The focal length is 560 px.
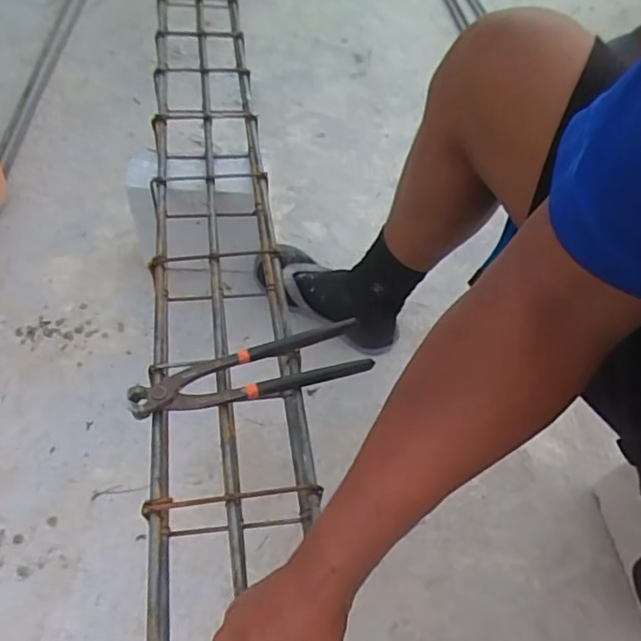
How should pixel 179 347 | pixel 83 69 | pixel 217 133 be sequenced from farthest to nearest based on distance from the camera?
pixel 83 69
pixel 217 133
pixel 179 347

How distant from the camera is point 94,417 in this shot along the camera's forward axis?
2.552ft

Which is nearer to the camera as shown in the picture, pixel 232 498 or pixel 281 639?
pixel 281 639

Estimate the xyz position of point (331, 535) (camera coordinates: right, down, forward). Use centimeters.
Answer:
(0.7, 12.6, 33.2)

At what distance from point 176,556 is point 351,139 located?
93.6cm

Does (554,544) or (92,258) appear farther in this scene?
(92,258)

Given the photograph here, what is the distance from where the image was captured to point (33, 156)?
3.771ft

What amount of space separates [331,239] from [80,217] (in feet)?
1.487

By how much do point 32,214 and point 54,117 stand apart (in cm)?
31.7

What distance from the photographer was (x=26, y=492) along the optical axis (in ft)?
2.320

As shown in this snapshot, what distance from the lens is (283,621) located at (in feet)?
1.108

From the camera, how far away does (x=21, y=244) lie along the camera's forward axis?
97.0 centimetres

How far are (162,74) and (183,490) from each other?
0.633 meters

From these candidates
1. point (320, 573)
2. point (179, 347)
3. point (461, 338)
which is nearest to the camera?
point (461, 338)

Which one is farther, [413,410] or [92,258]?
[92,258]

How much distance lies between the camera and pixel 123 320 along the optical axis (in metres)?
0.888

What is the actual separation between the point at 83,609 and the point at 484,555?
47.3 centimetres

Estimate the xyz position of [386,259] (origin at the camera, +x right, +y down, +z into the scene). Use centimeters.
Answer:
(8.9, -8.2, 76.2)

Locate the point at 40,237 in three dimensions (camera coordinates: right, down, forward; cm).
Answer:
(-49.0, -14.6, 99.1)

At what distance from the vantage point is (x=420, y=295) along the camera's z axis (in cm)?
96.0

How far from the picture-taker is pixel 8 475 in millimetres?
718

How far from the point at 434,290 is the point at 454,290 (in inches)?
1.39

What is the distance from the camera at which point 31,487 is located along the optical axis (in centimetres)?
71.3
